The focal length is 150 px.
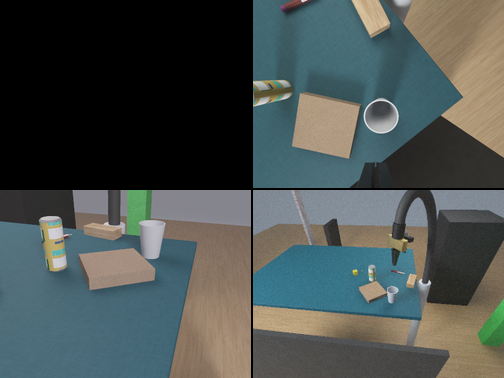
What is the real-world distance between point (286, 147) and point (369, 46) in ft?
1.251

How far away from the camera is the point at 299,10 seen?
1.269 ft

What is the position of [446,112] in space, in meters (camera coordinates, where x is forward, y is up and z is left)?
(1.331, -0.172, -0.612)

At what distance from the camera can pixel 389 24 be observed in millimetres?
362

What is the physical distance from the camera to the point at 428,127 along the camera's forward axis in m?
1.087

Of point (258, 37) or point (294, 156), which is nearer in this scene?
point (258, 37)

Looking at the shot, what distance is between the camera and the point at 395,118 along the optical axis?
329 mm

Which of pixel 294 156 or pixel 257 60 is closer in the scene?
pixel 257 60

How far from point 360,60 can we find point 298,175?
0.392 m

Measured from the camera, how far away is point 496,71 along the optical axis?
4.184ft

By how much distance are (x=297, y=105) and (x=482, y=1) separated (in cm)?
156.3

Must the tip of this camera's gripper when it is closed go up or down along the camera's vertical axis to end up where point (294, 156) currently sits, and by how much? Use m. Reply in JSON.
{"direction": "down", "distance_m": 0.119}

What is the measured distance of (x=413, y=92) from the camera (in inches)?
15.96

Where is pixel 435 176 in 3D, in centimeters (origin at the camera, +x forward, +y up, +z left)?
(68.2, -38.3, -26.4)

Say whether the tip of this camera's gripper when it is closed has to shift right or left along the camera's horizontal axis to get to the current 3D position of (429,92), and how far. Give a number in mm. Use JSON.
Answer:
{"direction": "right", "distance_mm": 142}

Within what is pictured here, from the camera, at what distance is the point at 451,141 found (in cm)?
79.7

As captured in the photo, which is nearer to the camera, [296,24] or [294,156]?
[296,24]

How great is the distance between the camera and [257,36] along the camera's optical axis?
0.397 meters

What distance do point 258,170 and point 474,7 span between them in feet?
5.522

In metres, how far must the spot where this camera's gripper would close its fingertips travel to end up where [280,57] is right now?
0.416

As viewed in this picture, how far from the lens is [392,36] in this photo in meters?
0.389

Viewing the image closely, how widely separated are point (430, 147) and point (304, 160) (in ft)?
2.322

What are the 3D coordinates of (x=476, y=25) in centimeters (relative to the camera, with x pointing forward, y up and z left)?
(123.4, 57.7, -82.1)

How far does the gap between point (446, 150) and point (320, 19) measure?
0.803 meters

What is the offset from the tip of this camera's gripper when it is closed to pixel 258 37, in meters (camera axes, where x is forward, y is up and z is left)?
(0.268, 0.219, 0.323)
